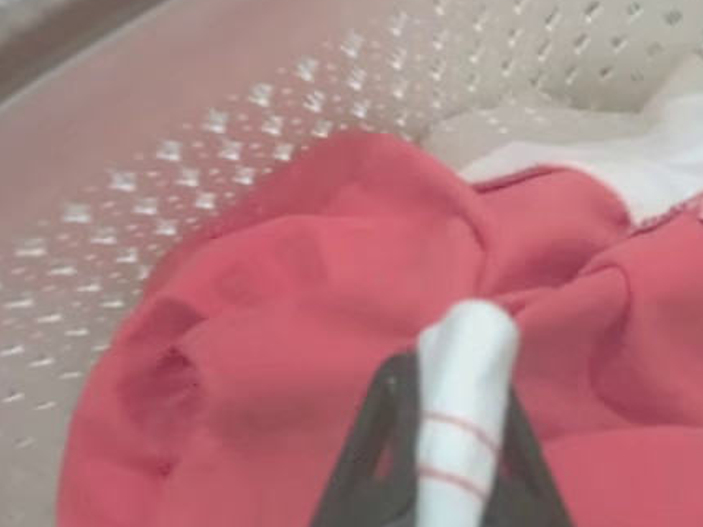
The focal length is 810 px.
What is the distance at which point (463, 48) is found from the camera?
0.712 ft

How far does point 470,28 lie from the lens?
0.211 meters

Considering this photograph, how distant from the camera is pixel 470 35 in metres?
0.213

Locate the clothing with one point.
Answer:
[275, 371]

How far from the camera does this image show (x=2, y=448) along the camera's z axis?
225 mm

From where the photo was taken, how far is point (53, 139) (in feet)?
0.599
